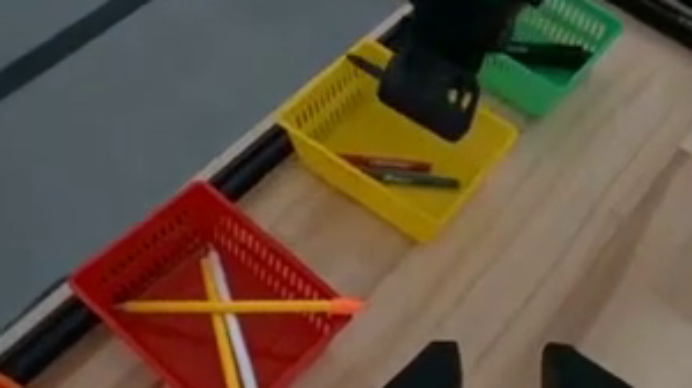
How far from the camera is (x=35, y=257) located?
4.962 ft

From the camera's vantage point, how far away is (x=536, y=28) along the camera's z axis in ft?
2.320

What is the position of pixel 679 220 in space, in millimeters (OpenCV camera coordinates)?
(280, 22, 597)

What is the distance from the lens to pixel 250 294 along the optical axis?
54.4 centimetres

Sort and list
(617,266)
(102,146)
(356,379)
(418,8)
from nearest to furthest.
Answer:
(418,8), (356,379), (617,266), (102,146)

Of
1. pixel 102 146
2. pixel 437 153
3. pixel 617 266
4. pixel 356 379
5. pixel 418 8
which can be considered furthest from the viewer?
pixel 102 146

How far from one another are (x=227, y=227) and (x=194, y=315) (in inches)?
2.58

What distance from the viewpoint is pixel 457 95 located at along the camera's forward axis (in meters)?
0.420

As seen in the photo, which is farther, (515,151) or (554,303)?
(515,151)

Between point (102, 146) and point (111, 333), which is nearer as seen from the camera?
point (111, 333)

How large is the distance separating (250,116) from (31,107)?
46.2 cm

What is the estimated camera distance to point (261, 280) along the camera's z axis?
0.544 meters

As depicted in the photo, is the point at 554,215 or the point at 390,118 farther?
the point at 390,118

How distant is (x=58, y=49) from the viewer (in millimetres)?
1816

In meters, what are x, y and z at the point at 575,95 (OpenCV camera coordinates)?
(0.211, -0.089, 0.670)

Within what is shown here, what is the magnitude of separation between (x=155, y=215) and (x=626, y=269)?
0.355 meters

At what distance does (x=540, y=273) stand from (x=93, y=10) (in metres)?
1.594

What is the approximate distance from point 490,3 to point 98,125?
1.414m

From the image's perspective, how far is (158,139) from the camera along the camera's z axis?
1.679 metres

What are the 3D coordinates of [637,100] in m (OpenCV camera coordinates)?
(0.270, -0.087, 0.669)

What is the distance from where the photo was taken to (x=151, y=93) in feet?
5.742

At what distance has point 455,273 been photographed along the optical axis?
0.566m

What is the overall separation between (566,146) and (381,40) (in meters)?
0.193
